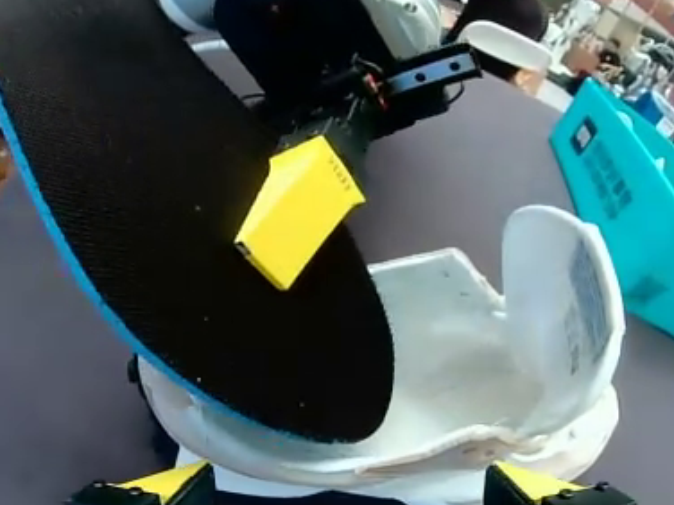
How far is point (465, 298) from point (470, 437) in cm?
6.7

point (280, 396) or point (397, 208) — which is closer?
point (280, 396)

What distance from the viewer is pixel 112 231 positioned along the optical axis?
0.064 metres

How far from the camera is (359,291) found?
0.455 ft

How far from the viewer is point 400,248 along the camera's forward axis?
30.8cm

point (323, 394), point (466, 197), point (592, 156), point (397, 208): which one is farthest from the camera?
point (592, 156)

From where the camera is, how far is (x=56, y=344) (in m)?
0.197

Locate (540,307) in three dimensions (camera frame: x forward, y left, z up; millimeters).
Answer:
(127, -77, -18)

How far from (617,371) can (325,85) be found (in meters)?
0.351

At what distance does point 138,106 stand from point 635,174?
45.5 centimetres

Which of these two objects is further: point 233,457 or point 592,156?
point 592,156

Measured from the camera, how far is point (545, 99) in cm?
335.7

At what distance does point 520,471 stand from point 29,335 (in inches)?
11.43

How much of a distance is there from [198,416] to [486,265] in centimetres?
27.9

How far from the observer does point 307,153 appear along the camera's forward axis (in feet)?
0.350

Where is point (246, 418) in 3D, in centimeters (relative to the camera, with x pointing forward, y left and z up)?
(7.9, 2.1, -3.7)

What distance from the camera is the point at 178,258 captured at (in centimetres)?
7.6

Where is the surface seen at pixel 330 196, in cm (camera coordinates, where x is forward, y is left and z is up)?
(10.9, 0.2, 1.7)

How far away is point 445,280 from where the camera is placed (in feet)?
0.501

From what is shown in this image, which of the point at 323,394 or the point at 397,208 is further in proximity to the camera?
the point at 397,208

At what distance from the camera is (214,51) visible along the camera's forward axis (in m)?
0.515

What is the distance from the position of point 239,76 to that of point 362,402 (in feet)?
1.545

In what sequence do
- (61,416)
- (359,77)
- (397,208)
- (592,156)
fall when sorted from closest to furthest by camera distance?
(359,77)
(61,416)
(397,208)
(592,156)
